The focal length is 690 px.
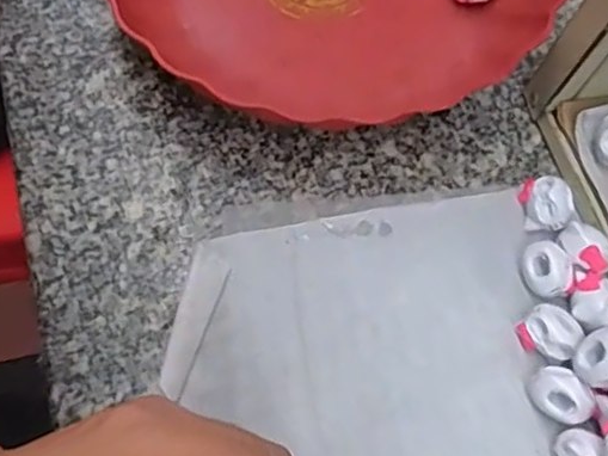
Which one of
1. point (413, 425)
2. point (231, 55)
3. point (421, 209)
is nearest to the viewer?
point (413, 425)

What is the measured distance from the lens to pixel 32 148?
33.7cm

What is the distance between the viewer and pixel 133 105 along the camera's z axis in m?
0.351

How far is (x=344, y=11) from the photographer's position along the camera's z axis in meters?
0.381

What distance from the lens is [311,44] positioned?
14.57 inches

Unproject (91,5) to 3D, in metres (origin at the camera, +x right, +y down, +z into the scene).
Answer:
(-0.119, -0.124, 0.372)

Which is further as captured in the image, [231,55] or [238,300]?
[231,55]

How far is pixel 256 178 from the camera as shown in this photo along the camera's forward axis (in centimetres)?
34.0

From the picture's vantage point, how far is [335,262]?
31.9 cm

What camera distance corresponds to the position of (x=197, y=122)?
1.148 feet

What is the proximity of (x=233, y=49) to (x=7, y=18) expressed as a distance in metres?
0.127

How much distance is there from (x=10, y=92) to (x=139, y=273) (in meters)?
0.124

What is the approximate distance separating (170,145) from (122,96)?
0.130ft

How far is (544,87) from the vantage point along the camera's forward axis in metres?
0.337

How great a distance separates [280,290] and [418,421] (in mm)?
82

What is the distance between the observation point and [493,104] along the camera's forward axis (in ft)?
1.201

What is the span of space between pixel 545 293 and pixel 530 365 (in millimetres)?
33

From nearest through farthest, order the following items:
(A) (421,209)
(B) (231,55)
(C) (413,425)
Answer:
(C) (413,425) < (A) (421,209) < (B) (231,55)

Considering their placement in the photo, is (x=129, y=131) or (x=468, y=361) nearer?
(x=468, y=361)

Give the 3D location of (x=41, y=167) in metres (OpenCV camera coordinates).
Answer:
(-0.131, -0.030, 0.334)

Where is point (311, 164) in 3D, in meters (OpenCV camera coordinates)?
(0.004, -0.032, 0.345)

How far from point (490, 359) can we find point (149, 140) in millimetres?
193

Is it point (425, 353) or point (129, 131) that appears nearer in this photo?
point (425, 353)
